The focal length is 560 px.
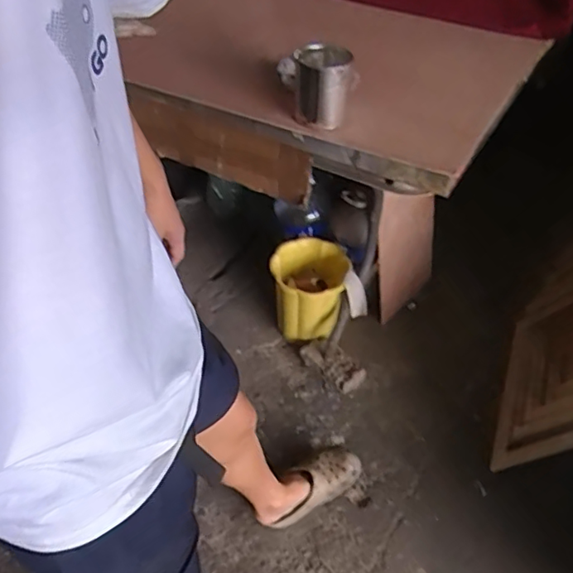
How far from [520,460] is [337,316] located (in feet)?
1.854

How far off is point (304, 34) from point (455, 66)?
0.373 m

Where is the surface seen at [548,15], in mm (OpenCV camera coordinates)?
(629, -651, 1345)

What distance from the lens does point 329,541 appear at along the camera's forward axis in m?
1.223

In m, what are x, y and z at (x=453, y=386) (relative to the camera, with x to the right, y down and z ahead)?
(0.466, 0.279, 1.565)

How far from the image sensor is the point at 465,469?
4.385 ft

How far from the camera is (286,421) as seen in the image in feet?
4.794

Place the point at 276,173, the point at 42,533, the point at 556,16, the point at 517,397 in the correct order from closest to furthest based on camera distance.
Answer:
the point at 42,533 → the point at 276,173 → the point at 556,16 → the point at 517,397

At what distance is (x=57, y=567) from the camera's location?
0.485 m

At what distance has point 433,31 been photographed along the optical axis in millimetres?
1372

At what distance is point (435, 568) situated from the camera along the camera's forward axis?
3.884ft

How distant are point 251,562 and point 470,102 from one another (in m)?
1.058

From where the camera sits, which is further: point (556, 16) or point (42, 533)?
point (556, 16)

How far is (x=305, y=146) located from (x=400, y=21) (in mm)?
615

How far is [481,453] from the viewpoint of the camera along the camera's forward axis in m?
1.364

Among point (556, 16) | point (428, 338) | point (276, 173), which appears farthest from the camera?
point (428, 338)

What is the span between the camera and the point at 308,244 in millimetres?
1556

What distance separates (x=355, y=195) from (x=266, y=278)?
534 mm

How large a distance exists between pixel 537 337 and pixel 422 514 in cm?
68.9

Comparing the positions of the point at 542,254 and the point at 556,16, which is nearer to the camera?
the point at 556,16

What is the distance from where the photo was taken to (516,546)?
119.5 cm

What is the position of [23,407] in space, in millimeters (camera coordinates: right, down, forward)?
(-172, 79, 366)

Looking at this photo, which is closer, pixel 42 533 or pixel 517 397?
pixel 42 533
